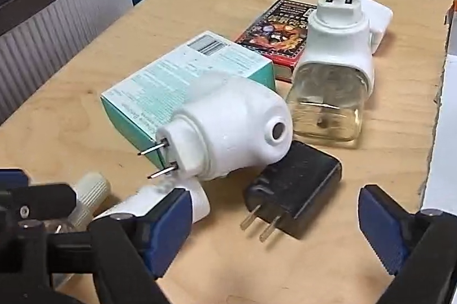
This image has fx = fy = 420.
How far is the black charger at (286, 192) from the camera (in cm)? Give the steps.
Real size ≈ 4.9 cm
Opposite edges: (266, 222), (318, 149)
Size in the image = √((318 - 266)² + (222 - 149)²) = 90 px
Depth = focal length · real size / size in the image = 420 · 4.9 / 90 = 22.9 cm
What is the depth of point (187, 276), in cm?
19.9
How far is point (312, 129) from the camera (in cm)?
26.3
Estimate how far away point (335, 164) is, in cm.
22.4
